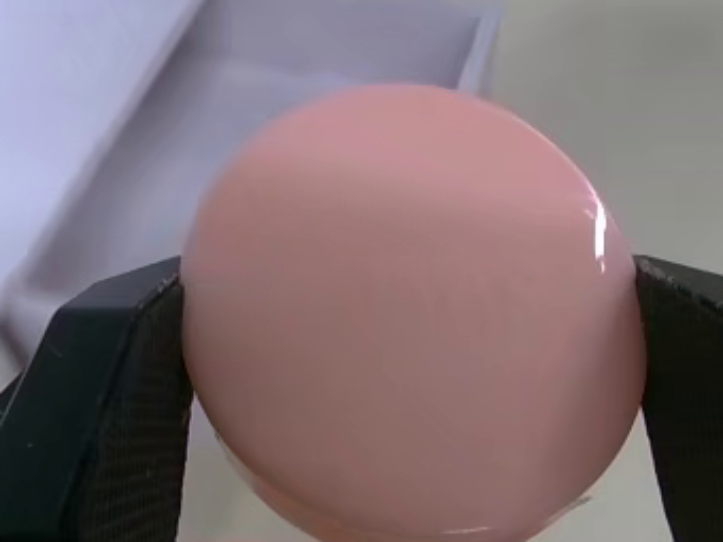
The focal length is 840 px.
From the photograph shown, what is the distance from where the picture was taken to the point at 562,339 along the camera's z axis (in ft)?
0.30

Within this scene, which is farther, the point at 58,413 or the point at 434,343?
the point at 434,343

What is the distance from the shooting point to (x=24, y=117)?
237mm

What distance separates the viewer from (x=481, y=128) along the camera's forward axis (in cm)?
9.8

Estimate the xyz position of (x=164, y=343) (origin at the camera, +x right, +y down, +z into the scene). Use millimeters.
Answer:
(-20, 7, 85)

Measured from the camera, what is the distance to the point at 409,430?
89 mm

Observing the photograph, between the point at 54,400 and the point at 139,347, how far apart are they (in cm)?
1.1

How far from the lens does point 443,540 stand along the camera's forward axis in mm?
88

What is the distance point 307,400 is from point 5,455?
34mm

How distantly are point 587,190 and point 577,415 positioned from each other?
0.083 feet

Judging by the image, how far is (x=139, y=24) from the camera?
260mm

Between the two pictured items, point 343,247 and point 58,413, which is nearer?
point 58,413

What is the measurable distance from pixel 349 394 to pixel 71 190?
0.501ft

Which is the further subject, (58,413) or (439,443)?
(439,443)

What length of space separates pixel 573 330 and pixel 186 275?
0.04 metres

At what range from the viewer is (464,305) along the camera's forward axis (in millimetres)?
91

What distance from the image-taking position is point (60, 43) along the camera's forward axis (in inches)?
10.11

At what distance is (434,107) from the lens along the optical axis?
0.326 ft

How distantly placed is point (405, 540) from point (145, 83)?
19.1cm

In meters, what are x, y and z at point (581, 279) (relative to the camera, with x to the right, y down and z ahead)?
(0.024, 0.001, 0.092)

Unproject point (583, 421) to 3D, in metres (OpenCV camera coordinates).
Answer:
(0.023, 0.016, 0.090)
